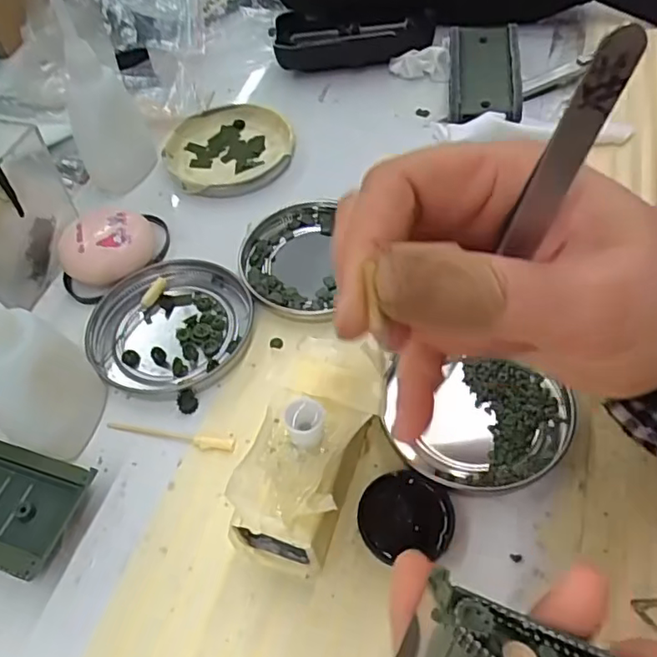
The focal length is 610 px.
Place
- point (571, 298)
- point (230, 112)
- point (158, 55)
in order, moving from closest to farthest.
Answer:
point (571, 298) < point (230, 112) < point (158, 55)

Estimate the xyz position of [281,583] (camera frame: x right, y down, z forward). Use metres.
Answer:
(-0.017, 0.095, 0.226)

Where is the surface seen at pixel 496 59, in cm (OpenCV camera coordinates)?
(10.8, -17.3, 39.1)

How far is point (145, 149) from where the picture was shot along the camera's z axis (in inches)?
14.97

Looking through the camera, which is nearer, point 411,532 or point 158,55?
point 411,532

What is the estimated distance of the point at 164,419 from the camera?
0.271 meters

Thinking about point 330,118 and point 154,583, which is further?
point 330,118

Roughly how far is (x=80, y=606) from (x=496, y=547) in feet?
0.515

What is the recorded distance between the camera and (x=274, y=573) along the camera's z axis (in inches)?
8.98

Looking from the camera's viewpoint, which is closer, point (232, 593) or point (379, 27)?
point (232, 593)

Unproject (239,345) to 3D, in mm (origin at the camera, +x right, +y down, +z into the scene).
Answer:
(-43, 8, 293)

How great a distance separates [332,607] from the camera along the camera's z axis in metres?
0.220

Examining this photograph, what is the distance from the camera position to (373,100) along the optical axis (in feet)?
1.338

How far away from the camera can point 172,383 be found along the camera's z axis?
28.3cm

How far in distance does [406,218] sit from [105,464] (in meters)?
0.180

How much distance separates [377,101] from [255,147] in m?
0.090

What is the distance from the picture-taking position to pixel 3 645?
0.722 ft

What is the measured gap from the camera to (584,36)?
43.9 centimetres

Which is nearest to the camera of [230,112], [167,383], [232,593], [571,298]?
[571,298]

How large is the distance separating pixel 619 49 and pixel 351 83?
1.043ft

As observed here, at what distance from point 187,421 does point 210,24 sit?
0.360 meters

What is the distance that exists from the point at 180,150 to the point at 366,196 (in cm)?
26.8

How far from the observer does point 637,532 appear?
0.228 meters
